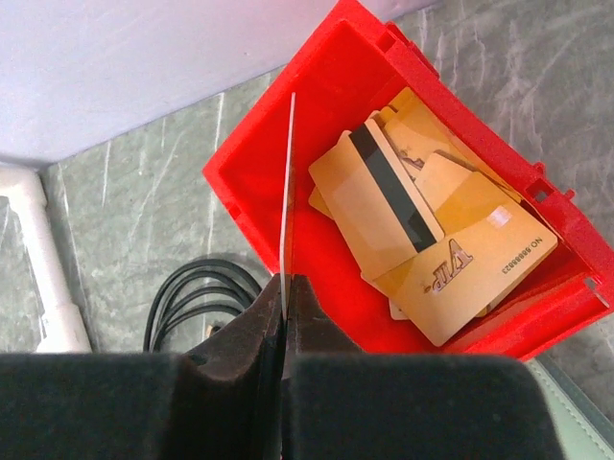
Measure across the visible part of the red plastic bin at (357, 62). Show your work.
Physical size: about 18.2 cm
Opposite edges: (269, 88), (546, 348)
Size in the image = sqrt((546 - 269)^2 + (348 - 88)^2) = 380 px
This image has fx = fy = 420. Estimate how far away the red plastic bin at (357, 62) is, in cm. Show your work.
Depth = focal length * physical size / size in the image = 420 * 18.2 / 380 = 20.1 cm
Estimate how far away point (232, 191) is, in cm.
22.6
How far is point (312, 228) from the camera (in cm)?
26.2
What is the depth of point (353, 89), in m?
0.23
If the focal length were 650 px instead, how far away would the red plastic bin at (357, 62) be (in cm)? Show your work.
Depth = focal length * physical size / size in the image = 650 * 18.2 / 380 = 31.1 cm
